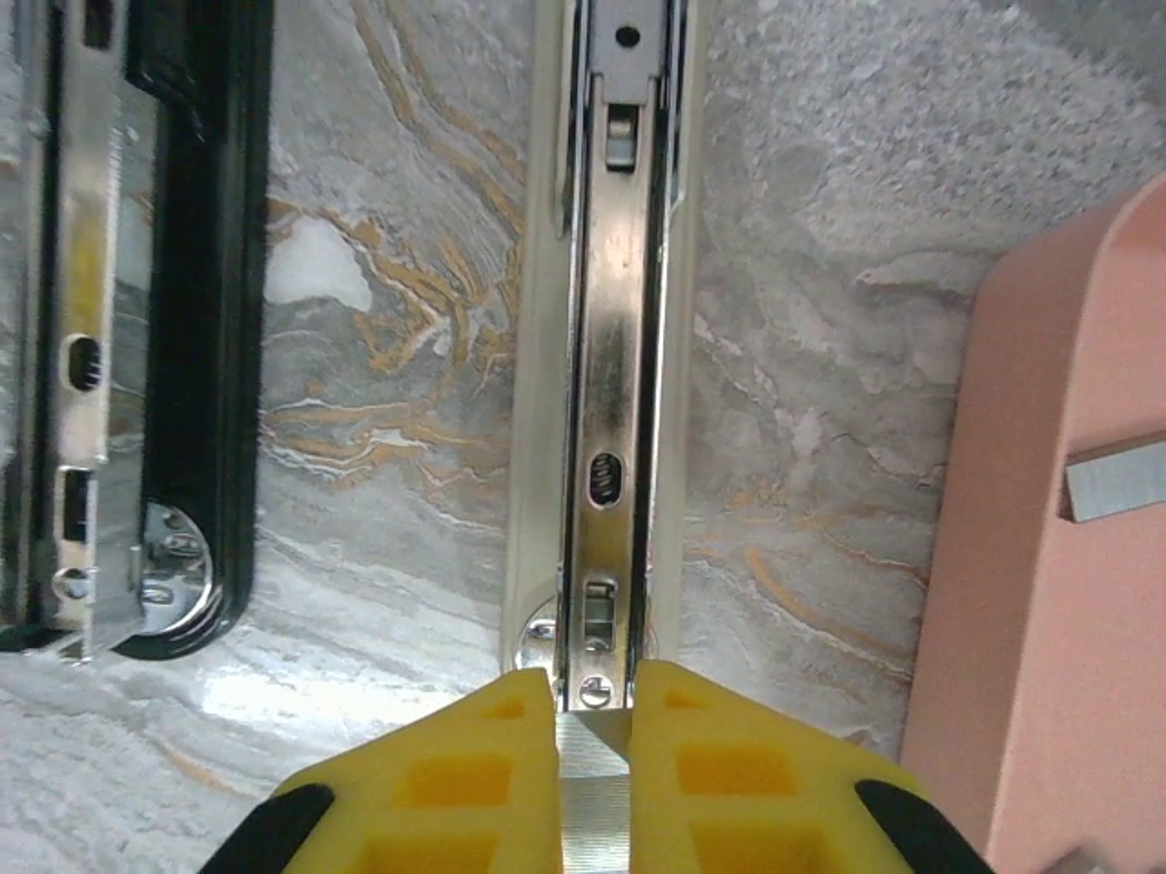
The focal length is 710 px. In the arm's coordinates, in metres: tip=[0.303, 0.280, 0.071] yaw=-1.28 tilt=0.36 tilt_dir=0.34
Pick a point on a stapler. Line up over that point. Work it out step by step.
Stapler: pixel (132, 465)
Going straight down, the gripper lands at: (595, 646)
Gap right in the picture ≈ -0.081 m
Gap up in the picture ≈ 0.030 m
Picture right, in the arm's axes = (cos(yaw), sin(yaw)) = (cos(-1.28), sin(-1.28)) = (0.287, -0.958)
Picture up, in the arm's axes = (-sin(yaw), cos(yaw)) = (0.958, 0.287)
Move = gap right × picture right + gap up × picture up = -0.081 × (0.287, -0.958) + 0.030 × (0.958, 0.287) = (0.005, 0.086) m
Goal = tip + move = (0.303, 0.280) + (0.005, 0.086) = (0.308, 0.366) m
Length of the move = √(0.005² + 0.086²) = 0.086 m
Lined up to begin with (within 0.02 m)? 0.086 ≥ 0.02, so no
